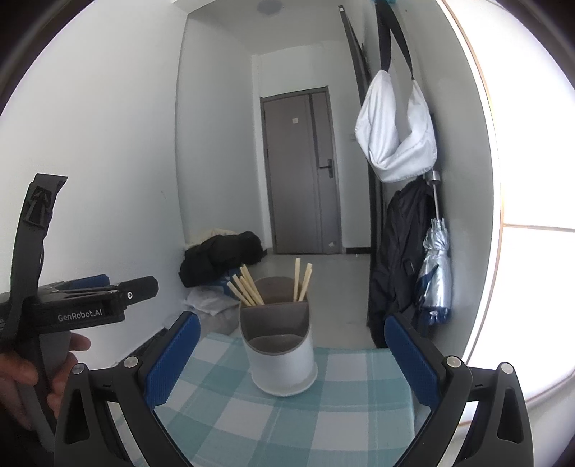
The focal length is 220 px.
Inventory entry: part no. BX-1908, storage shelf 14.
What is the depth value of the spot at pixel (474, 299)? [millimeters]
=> 286 millimetres
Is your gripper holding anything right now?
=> No, the gripper's jaws are open and nothing is held between them.
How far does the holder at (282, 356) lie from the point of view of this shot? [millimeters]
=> 279 millimetres
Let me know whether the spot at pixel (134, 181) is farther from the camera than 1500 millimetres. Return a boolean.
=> false
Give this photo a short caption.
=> Open gripper facing a container of wooden sticks
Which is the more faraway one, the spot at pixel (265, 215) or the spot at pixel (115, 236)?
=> the spot at pixel (265, 215)
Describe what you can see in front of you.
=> A grey and white container with several light wooden sticks in it stands on a pale green and white checked surface. Behind it is a hallway with white walls and a closed grey door, with a dark bundle on the left and a white bag, dark fabric and a silvery folded umbrella hanging on the right. A person's hand holds a black device at the left edge.
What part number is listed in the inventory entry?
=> BX-1908
